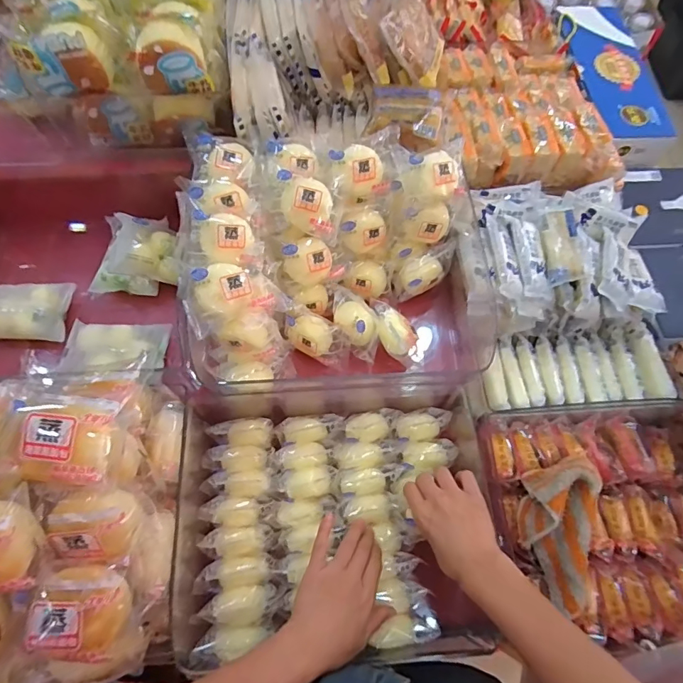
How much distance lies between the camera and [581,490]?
45.0 cm

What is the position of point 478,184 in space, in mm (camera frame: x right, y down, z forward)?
(199, -228, 650)

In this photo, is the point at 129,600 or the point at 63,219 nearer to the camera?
the point at 129,600

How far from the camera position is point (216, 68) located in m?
0.539

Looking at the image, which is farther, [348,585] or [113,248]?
[113,248]

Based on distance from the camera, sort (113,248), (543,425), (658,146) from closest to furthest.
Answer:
1. (543,425)
2. (113,248)
3. (658,146)

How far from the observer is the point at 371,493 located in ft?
1.866

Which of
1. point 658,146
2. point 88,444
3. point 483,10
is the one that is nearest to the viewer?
point 88,444

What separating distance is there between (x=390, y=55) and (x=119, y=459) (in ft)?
2.092

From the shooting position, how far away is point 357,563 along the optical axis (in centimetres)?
48.6

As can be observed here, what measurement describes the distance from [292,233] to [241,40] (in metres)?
0.258

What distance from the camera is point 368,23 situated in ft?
2.057

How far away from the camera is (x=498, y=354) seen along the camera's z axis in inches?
24.56

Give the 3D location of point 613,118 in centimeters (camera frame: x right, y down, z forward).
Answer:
(47.8, -39.2, 78.7)

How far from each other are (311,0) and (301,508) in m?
0.672

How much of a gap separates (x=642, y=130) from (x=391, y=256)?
1.754ft

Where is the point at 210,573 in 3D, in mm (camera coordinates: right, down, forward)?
(-152, 270, 522)

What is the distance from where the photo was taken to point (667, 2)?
1.955m

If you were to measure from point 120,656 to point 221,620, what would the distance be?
11.2 centimetres

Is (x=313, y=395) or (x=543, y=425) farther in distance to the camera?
(x=313, y=395)

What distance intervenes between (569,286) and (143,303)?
59.2 cm

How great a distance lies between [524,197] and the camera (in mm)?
629

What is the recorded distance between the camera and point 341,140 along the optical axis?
2.118 feet
